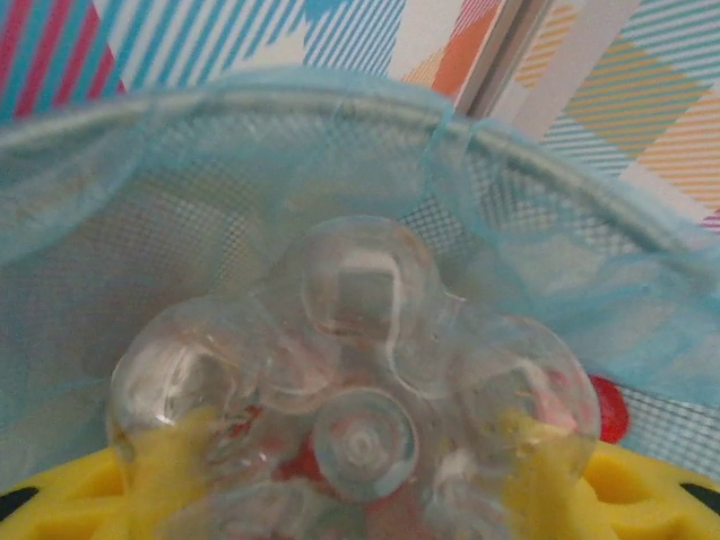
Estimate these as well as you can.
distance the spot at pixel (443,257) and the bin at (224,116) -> 0.089 meters.
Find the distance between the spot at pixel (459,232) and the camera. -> 0.154 meters.
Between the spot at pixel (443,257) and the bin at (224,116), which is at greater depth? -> The spot at pixel (443,257).
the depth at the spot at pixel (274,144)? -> 0.138 meters.
